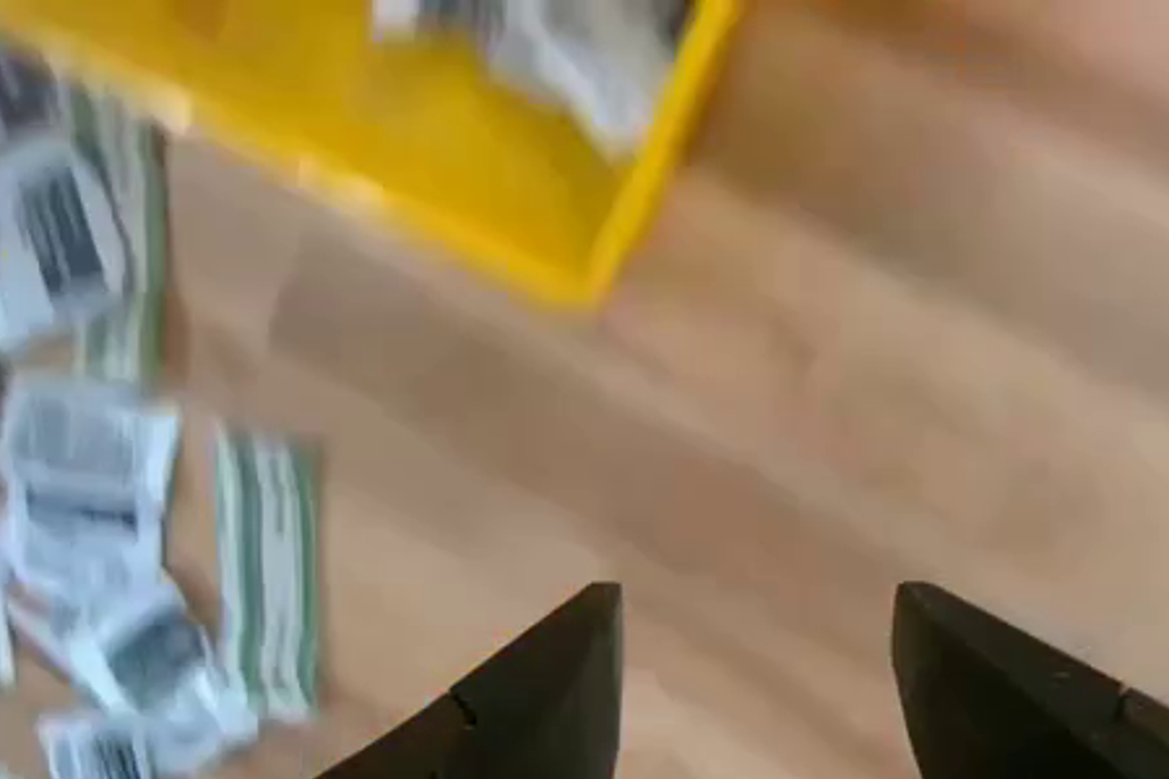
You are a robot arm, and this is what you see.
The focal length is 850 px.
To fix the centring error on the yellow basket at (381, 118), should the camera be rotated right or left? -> left
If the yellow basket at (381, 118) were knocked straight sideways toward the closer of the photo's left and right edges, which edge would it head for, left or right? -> left
